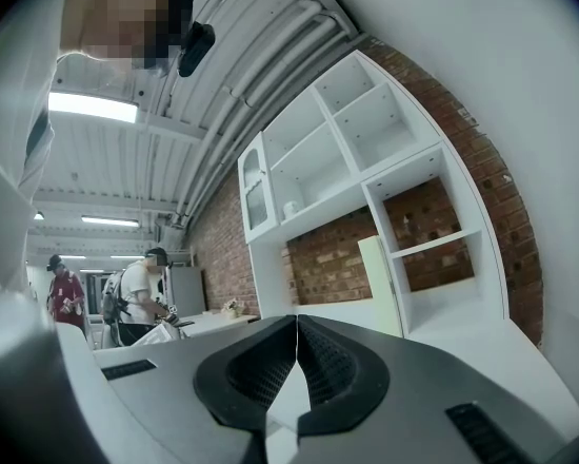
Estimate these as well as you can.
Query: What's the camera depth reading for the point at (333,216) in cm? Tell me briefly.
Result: Its depth is about 74.0 centimetres.
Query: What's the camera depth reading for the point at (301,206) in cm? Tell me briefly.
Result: Its depth is about 89.5 centimetres.
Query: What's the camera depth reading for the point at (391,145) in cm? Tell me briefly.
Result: Its depth is about 58.7 centimetres.
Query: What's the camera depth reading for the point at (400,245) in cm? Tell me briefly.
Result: Its depth is about 60.7 centimetres.
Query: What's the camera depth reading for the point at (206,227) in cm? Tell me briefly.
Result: Its depth is about 235.0 centimetres.
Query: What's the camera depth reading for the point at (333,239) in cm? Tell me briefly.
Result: Its depth is about 85.8 centimetres.
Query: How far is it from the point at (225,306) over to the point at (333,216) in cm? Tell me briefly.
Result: About 124.2 centimetres apart.
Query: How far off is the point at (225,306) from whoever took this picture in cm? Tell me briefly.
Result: 133.2 centimetres from the camera.
